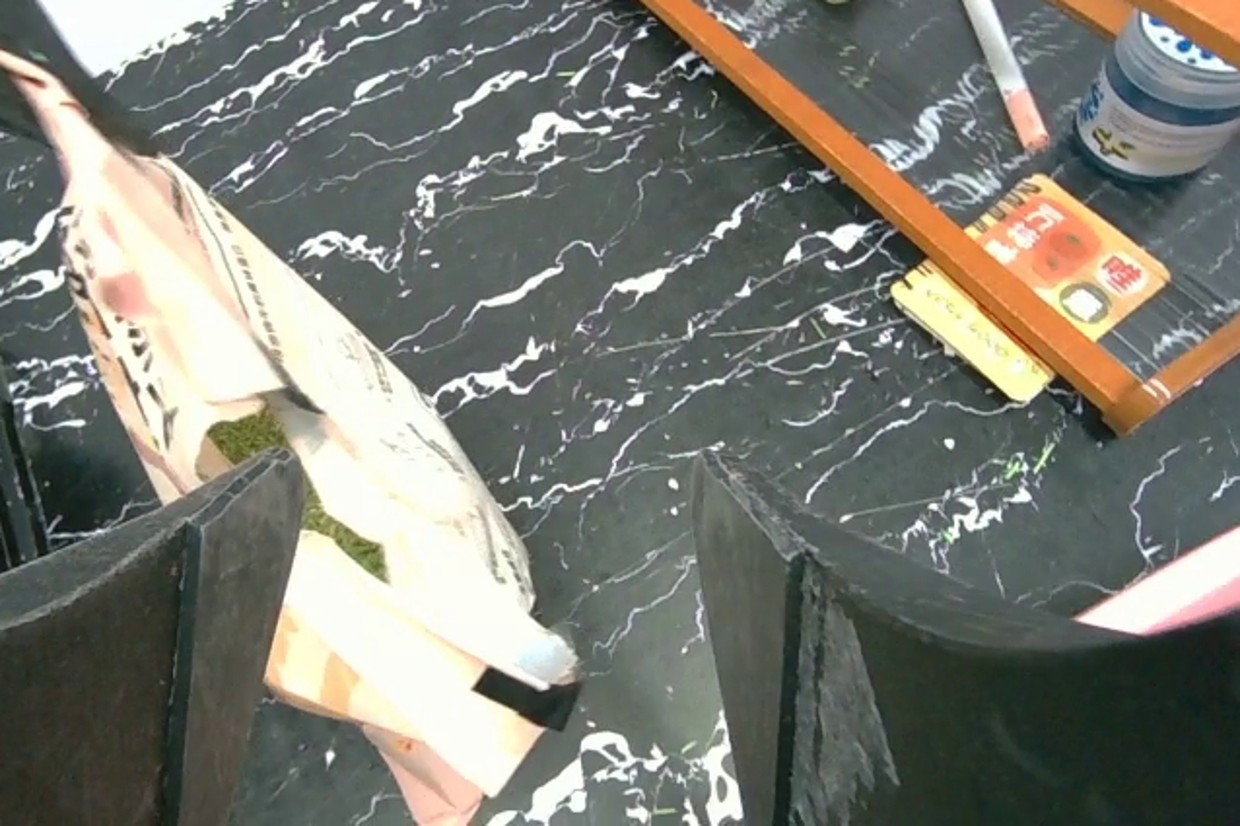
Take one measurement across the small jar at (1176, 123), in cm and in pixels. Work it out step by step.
Real size ≈ 6.3 cm
Endpoints: (1098, 74), (1220, 151)
Apparent size = √((1220 - 1098)² + (151 - 74)²) = 144 px
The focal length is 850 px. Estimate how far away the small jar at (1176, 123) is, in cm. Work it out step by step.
Distance from the camera = focal length · real size / apparent size = 850 · 6.3 / 144 = 37.2 cm
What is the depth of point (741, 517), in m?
0.113
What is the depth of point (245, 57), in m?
0.590
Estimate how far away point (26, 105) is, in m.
0.196
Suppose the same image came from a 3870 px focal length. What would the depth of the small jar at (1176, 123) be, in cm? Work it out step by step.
Distance from the camera = focal length · real size / apparent size = 3870 · 6.3 / 144 = 169.3 cm
